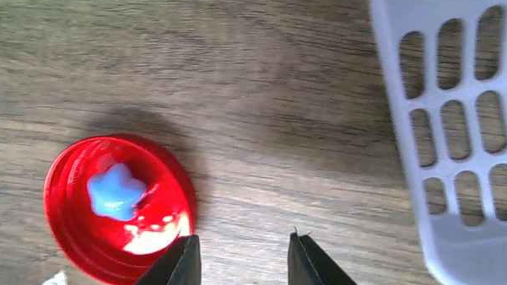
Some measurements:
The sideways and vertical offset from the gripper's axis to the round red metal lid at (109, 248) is 6.1 cm left and 3.7 cm down.
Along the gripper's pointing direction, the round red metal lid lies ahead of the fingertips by 4.1 cm.
